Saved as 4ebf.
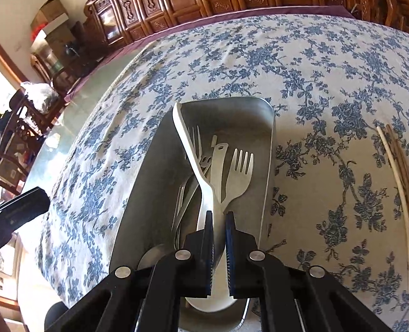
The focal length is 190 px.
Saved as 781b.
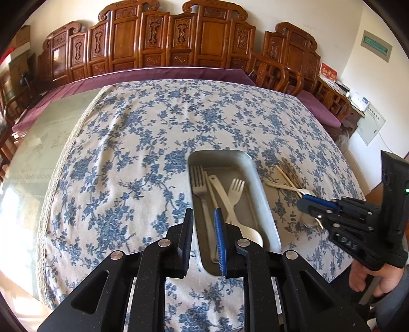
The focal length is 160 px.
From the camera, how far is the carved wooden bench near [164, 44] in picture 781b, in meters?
0.875 metres from the camera.
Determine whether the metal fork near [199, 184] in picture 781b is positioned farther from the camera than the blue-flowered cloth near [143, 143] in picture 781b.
No
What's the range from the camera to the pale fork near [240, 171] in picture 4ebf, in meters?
Roughly 0.186 metres from the viewpoint.
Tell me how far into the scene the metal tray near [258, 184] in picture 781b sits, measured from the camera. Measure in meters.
Roughly 0.263 metres from the viewpoint.
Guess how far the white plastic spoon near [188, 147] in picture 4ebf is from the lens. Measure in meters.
It's roughly 0.154 metres from the lens.
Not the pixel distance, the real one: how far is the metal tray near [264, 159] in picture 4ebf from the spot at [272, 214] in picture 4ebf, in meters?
It comes to 0.060 metres.
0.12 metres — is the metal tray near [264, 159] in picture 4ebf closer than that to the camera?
No
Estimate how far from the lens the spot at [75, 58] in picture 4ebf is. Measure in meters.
The depth is 1.224 metres.
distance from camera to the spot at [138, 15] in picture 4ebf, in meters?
Somewhere near 1.071 metres.
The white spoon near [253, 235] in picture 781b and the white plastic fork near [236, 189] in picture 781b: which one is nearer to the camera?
Going with the white spoon.
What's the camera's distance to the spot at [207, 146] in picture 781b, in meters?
0.367 metres, roughly.
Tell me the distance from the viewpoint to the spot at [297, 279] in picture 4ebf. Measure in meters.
Its depth is about 0.064 metres.
